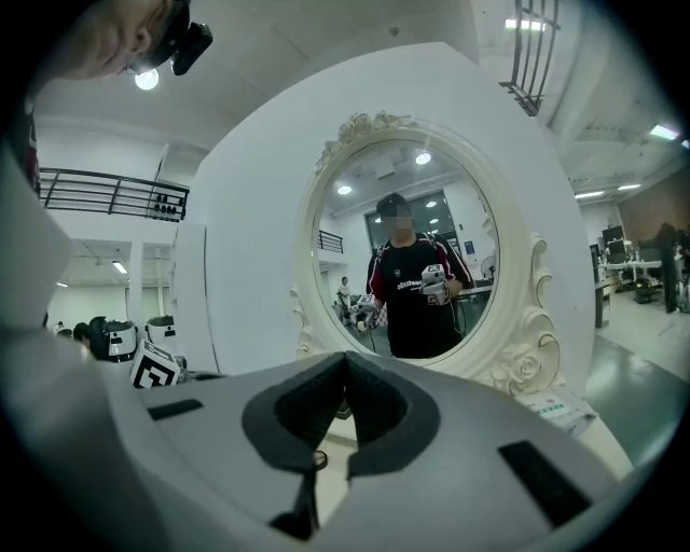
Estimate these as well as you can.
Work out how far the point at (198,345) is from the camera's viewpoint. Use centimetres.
Roughly 101.7 cm

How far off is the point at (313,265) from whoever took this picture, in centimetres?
Roughly 47.8 cm

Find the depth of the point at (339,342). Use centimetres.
Roughly 40.1 cm

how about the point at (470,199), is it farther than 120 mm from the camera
Yes

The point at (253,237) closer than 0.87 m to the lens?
Yes

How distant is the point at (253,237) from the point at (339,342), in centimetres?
Roughly 58.1 cm

